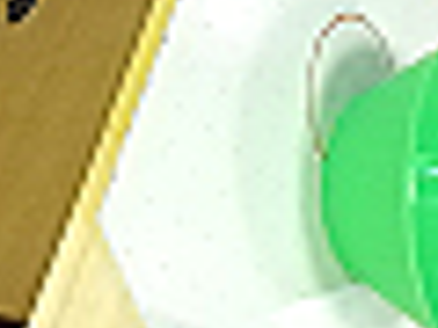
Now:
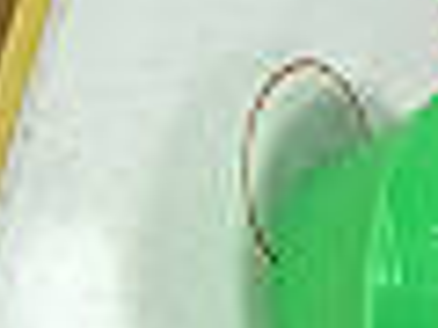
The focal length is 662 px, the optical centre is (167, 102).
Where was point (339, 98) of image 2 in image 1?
[377, 53]
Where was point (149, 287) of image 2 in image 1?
[243, 140]
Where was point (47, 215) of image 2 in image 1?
[187, 60]
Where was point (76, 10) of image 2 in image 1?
out of view
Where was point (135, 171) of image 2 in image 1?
[241, 51]
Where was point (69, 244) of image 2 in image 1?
[198, 86]
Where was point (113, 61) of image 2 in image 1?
out of view
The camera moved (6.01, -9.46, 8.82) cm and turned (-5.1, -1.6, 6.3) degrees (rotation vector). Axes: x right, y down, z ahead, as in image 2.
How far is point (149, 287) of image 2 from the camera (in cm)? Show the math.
In image 1: (243, 140)
Lens distortion: small
Corrected for the turn = (243, 140) rotated by (5.1, 1.6, -6.3) degrees = (262, 72)
Disparity in y = 72 - 287 = -215 px
Pixels from centre = 72 - 102 = -30 px
Depth = (focal length · move down - pixels from centre · move ahead) / disparity = (662 · (-9.46) - (-30) · 8.82) / (-215) = (-6262.52 - (-264.6)) / (-215) = -5997.92 / (-215) = 27.9 cm
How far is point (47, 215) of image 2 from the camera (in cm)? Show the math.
In image 1: (187, 60)
Lens distortion: small
Corrected for the turn = (187, 60) rotated by (5.1, 1.6, -6.3) degrees = (198, -3)
Disparity in y = -3 - 215 = -218 px
Pixels from centre = -3 - 102 = -105 px
Depth = (focal length · move down - pixels from centre · move ahead) / disparity = (662 · (-9.46) - (-105) · 8.82) / (-218) = (-6262.52 - (-926.1)) / (-218) = -5336.42 / (-218) = 24.5 cm
